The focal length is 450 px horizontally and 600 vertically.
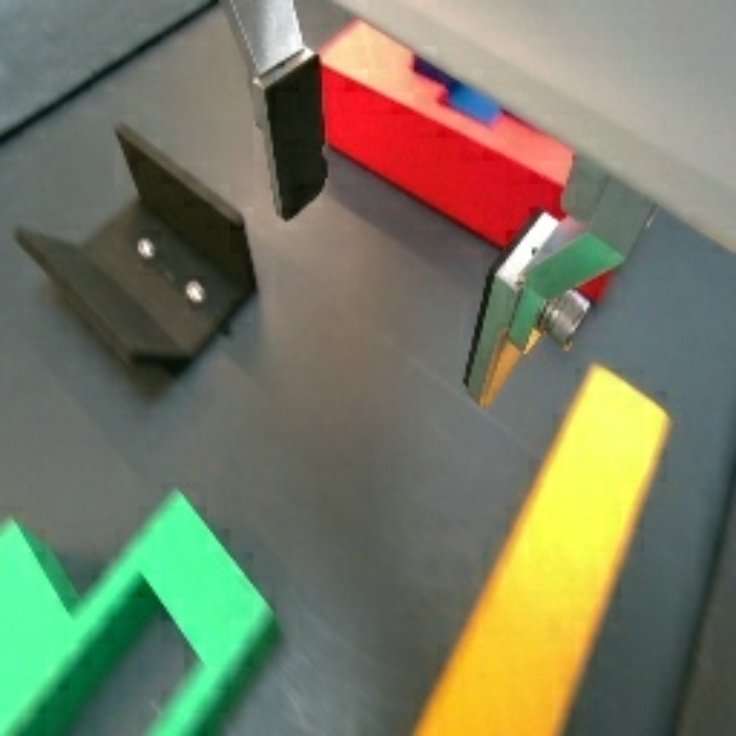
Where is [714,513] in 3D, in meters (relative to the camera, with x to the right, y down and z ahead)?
(0.181, 0.056, 0.227)

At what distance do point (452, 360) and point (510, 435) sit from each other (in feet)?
0.15

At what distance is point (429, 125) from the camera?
0.29 meters

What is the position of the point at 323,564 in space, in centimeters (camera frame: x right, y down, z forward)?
(-1.8, 7.2, 21.8)

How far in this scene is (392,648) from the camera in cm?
20.1

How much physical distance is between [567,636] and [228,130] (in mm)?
364

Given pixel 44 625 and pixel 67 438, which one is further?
pixel 67 438

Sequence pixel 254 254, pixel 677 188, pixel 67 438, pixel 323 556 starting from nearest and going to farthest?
1. pixel 677 188
2. pixel 323 556
3. pixel 67 438
4. pixel 254 254

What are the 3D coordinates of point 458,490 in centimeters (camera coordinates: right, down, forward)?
(5.1, 4.8, 23.4)

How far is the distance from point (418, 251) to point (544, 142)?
0.09 metres

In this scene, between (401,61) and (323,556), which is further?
(401,61)

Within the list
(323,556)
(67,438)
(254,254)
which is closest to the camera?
(323,556)

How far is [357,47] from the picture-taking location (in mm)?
331

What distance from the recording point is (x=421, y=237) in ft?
1.04

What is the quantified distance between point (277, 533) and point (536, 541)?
0.12m

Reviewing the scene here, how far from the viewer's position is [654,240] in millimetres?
314

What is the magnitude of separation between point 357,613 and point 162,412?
0.459ft

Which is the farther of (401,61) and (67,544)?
(401,61)

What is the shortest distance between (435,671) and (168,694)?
0.385ft

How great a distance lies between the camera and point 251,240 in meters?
0.32

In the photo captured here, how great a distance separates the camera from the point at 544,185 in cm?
26.5

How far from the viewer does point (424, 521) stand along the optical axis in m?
0.23

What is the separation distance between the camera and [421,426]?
9.88 inches
